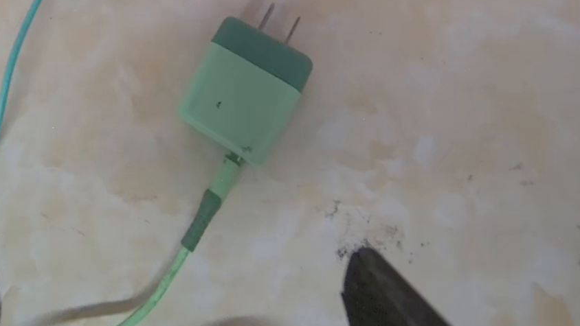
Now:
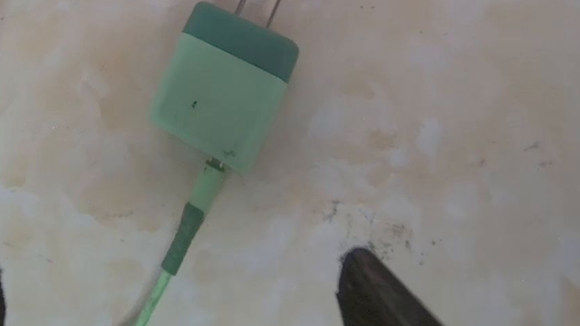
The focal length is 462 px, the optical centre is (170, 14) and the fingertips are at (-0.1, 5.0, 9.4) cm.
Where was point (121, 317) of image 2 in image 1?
[141, 287]
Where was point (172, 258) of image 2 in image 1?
[191, 237]
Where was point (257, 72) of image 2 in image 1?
[275, 81]
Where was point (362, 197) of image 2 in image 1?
[361, 199]
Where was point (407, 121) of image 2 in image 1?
[406, 135]
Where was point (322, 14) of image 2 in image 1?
[335, 36]
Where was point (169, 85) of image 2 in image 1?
[197, 87]
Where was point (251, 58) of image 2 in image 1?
[270, 69]
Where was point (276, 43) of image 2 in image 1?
[293, 57]
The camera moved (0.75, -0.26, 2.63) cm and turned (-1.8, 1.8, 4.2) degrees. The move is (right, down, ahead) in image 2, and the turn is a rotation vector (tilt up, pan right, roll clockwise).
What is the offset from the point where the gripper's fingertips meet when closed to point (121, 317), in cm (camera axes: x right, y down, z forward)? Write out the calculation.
In image 1: (141, 287)
Lens distortion: small
Without the rotation = (141, 287) rotated by (1.8, -1.8, -4.2) degrees = (146, 270)
Parallax in y = 270 − 317 = -47 px
Pixels from centre = 270 − 14 = 256 px
Depth = (focal length × move down − pixels from centre × move ahead) / parallax = (462 × (-0.26) − 256 × 2.63) / (-47) = (-120.12 − 673.28) / (-47) = -793.4 / (-47) = 16.9 cm
Right of the camera ≈ -1.8 cm
Down from the camera ≈ 10.4 cm
From the fingertips = (right, down, depth) − fingertips = (-1.8, 10.4, 16.9) − (-0.1, 5.0, 9.4) = (-1.7, 5.4, 7.5) cm
Between the fingers? no
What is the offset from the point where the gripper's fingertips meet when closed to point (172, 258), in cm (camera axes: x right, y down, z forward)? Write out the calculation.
In image 1: (191, 237)
Lens distortion: small
Without the rotation = (191, 237) rotated by (1.8, -1.8, -4.2) degrees = (192, 218)
Parallax in y = 218 − 258 = -40 px
Pixels from centre = 218 − 14 = 204 px
Depth = (focal length × move down − pixels from centre × move ahead) / parallax = (462 × (-0.26) − 204 × 2.63) / (-40) = (-120.12 − 536.52) / (-40) = -656.64 / (-40) = 16.4 cm
Right of the camera ≈ 0.1 cm
Down from the camera ≈ 8.1 cm
From the fingertips = (right, down, depth) − fingertips = (0.1, 8.1, 16.4) − (-0.1, 5.0, 9.4) = (0.2, 3.1, 7.0) cm
Between the fingers? no
